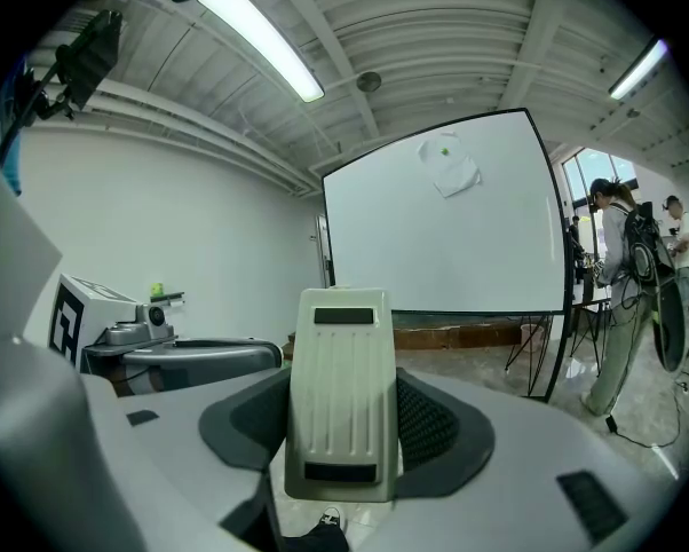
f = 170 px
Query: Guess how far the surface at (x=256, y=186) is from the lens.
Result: Roughly 2.42 m
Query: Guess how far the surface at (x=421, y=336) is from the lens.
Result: Roughly 2.18 m
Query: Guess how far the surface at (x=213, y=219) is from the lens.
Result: Roughly 1.83 m
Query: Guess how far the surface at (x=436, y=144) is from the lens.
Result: Roughly 0.71 m
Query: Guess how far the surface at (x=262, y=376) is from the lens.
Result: Roughly 0.09 m
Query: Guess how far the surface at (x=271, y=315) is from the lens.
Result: Roughly 2.72 m
